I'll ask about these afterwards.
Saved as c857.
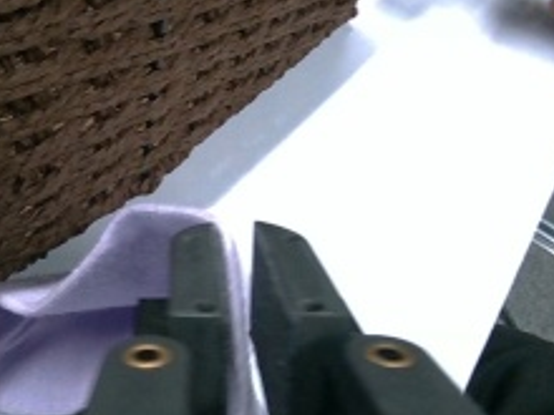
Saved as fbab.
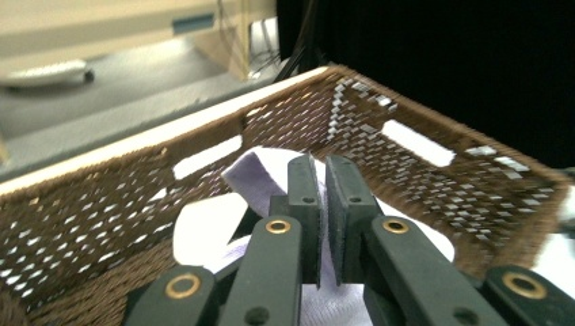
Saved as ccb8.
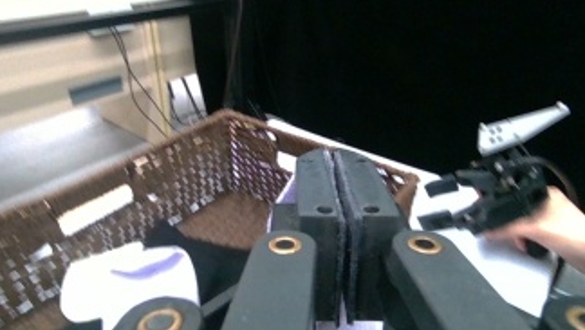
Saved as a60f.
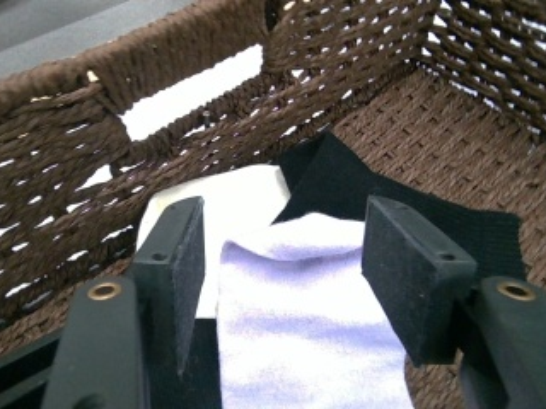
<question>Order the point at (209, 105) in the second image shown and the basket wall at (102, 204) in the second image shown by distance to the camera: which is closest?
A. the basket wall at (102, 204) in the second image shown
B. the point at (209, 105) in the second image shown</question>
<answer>A.</answer>
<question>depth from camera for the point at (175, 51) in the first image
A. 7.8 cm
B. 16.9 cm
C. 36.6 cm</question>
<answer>B.</answer>
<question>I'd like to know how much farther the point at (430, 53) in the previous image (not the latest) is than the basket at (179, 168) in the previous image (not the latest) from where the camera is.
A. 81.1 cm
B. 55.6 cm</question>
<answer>A.</answer>
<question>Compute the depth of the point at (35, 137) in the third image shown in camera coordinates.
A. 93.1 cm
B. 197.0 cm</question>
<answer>B.</answer>
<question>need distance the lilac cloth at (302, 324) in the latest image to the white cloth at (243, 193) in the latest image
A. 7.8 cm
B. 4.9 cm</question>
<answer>A.</answer>
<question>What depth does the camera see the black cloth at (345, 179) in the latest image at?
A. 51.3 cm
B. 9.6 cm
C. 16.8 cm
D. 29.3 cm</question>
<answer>C.</answer>
